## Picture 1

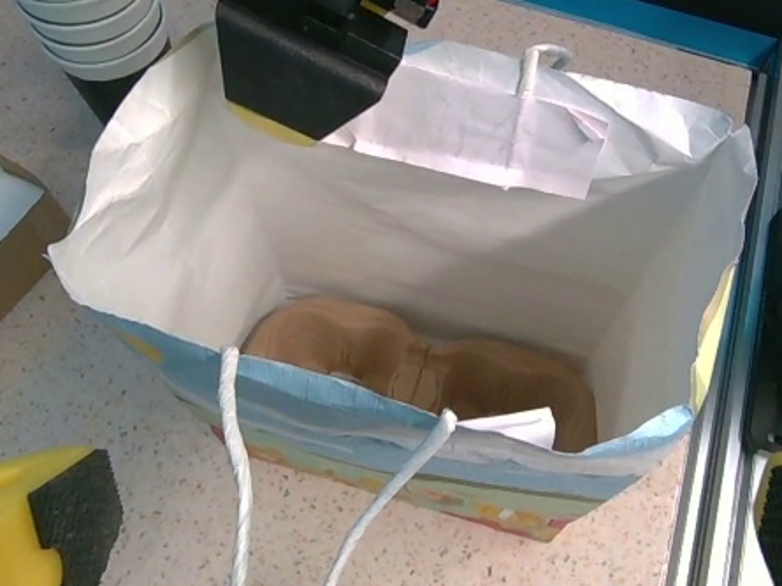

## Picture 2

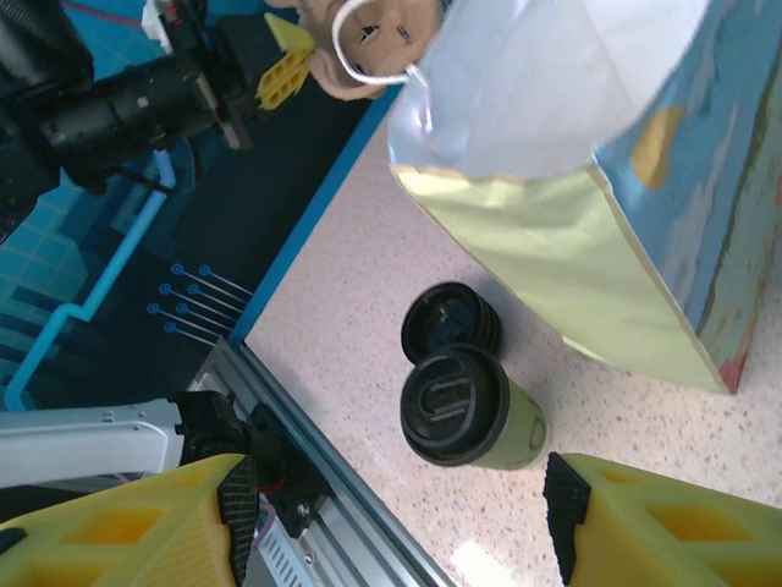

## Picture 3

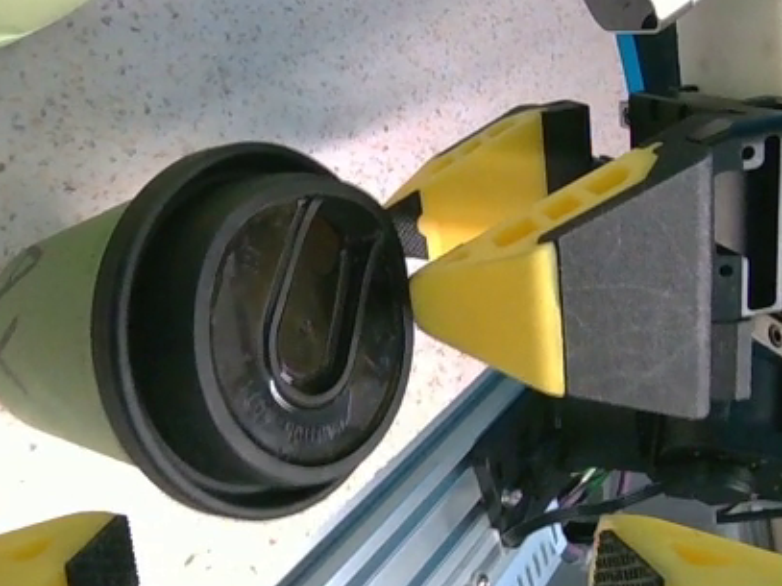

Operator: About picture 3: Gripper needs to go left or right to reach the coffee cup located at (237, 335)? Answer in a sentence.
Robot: That's left.
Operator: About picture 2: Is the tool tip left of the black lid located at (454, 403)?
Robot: Yes
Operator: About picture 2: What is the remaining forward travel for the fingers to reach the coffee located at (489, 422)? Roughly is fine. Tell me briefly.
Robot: 179 mm.
